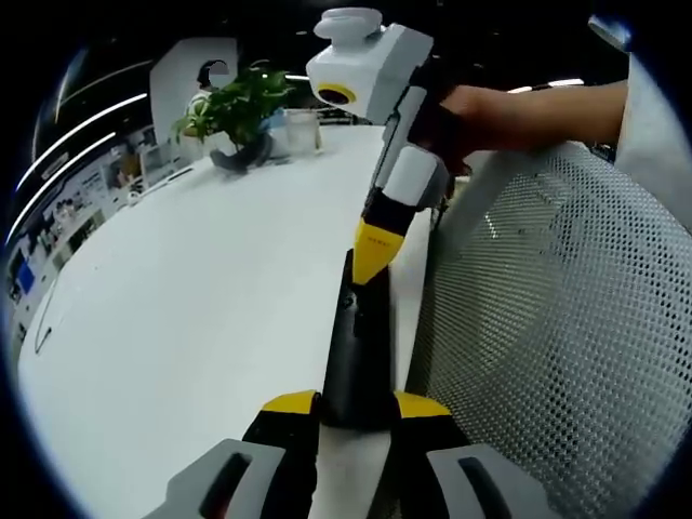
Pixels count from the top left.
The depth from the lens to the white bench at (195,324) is 6.4 in.
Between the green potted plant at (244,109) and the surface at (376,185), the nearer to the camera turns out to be the surface at (376,185).
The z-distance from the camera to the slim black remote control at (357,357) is 5.3 in.
